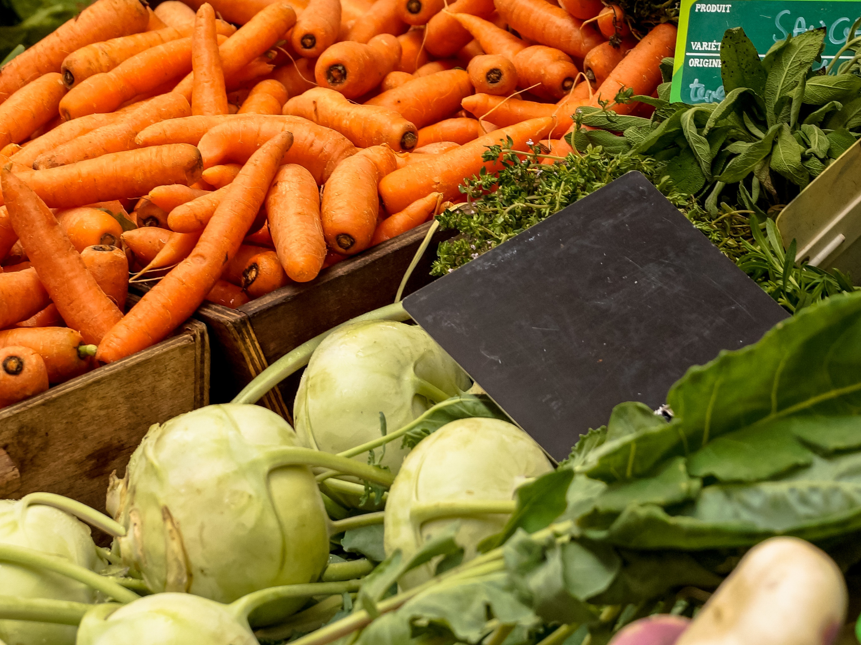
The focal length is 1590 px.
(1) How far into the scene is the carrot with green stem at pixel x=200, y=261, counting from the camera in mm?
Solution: 731 millimeters.
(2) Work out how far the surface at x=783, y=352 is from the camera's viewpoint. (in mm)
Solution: 480 millimeters.
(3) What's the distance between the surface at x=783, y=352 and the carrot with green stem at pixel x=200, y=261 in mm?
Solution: 337 millimeters.
